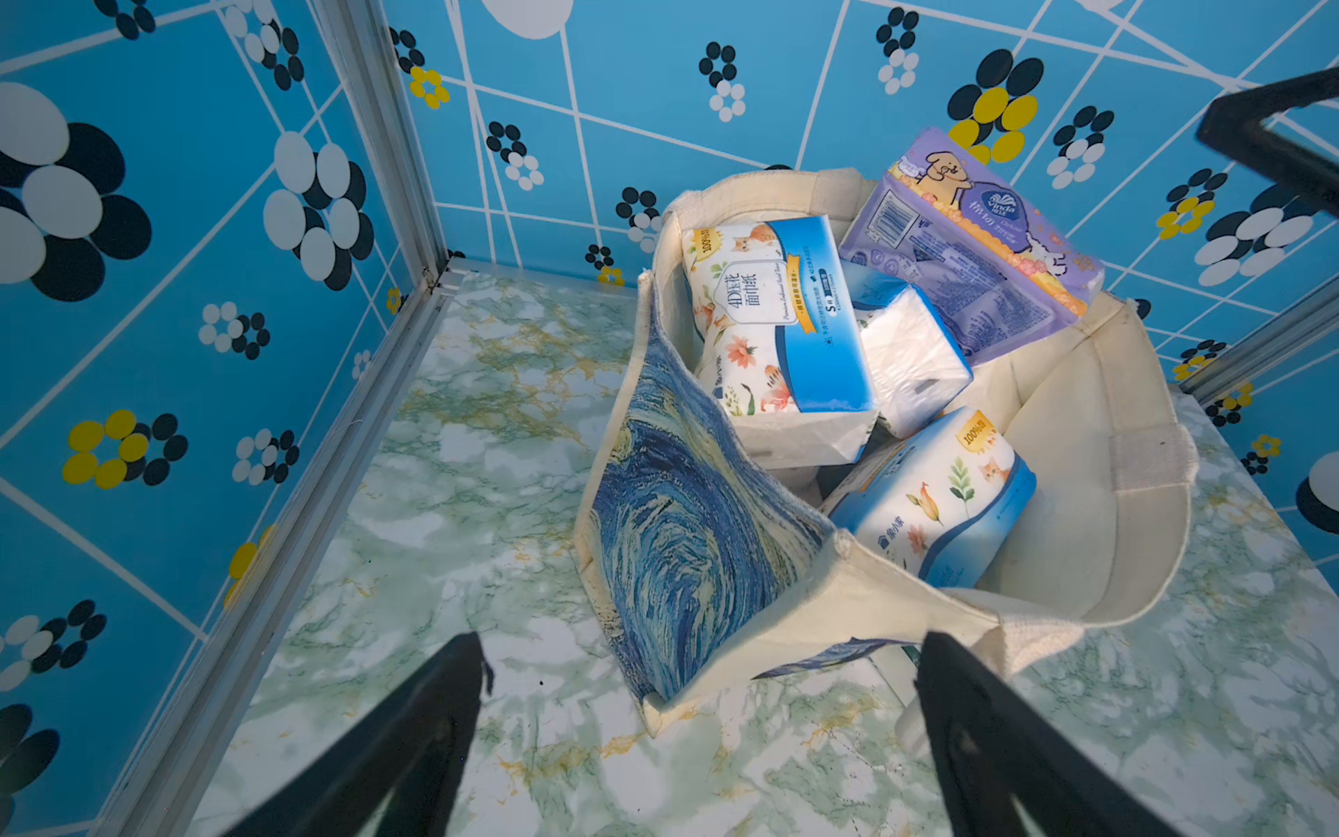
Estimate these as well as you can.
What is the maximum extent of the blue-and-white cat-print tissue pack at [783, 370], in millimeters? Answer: approximately 138 millimeters
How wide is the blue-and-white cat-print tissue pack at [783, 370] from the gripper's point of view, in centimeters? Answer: approximately 8.1 centimeters
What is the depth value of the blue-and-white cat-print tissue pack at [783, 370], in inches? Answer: approximately 9.1 inches
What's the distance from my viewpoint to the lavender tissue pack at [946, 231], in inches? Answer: approximately 11.0 inches
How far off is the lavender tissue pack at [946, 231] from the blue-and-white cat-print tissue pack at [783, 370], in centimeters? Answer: approximately 14.2 centimeters
